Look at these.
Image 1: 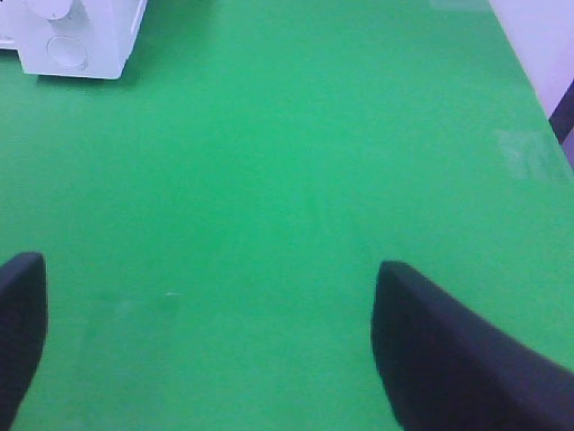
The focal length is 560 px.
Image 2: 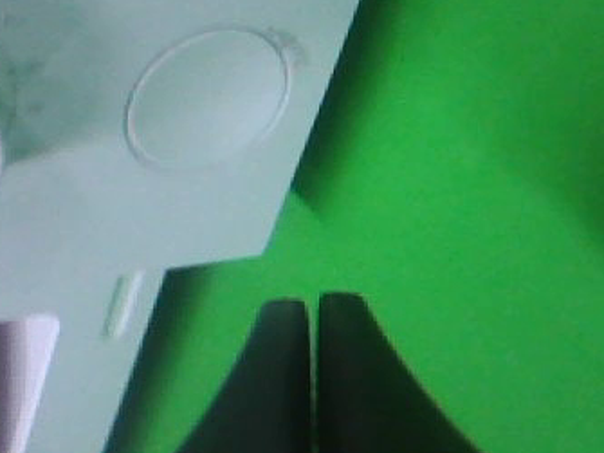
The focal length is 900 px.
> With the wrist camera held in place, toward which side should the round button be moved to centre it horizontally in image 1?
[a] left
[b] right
[b] right
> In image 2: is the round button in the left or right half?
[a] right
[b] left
[b] left
